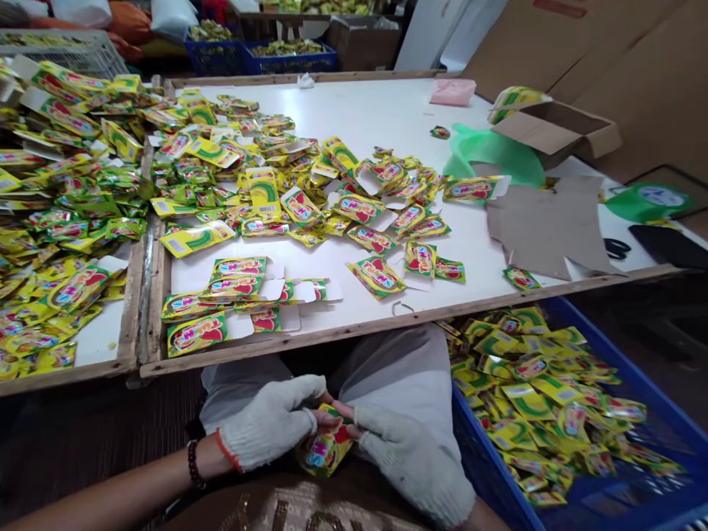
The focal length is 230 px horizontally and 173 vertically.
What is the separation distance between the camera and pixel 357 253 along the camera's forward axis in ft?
1.520

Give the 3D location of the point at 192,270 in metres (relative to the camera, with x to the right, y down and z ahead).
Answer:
(-0.295, 0.014, 0.373)

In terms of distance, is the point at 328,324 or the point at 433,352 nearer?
the point at 328,324

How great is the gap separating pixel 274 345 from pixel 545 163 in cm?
81.9

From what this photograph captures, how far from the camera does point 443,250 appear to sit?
1.731ft

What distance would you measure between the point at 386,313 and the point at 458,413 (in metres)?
0.449

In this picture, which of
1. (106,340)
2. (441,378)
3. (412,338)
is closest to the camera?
(106,340)

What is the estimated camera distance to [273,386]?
26.0cm

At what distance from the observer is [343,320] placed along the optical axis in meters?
0.385

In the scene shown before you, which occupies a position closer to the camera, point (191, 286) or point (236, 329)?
point (236, 329)

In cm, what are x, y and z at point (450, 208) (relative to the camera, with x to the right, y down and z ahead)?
(21.7, -17.5, 59.5)

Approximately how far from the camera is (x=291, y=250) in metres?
0.439

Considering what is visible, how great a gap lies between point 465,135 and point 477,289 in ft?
1.602

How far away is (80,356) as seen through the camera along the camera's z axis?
257mm

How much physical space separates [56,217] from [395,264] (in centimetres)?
62.0

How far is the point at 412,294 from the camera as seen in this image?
1.455 ft

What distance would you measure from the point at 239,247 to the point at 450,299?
412 millimetres

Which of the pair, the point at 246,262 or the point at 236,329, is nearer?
the point at 236,329

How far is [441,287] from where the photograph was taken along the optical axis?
46.6cm

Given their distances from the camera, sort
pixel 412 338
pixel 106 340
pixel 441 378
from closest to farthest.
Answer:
pixel 106 340 → pixel 441 378 → pixel 412 338

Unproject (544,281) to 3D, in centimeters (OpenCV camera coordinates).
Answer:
(35.6, 4.1, 53.2)

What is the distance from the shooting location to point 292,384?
260 mm

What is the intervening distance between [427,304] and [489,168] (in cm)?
57.0
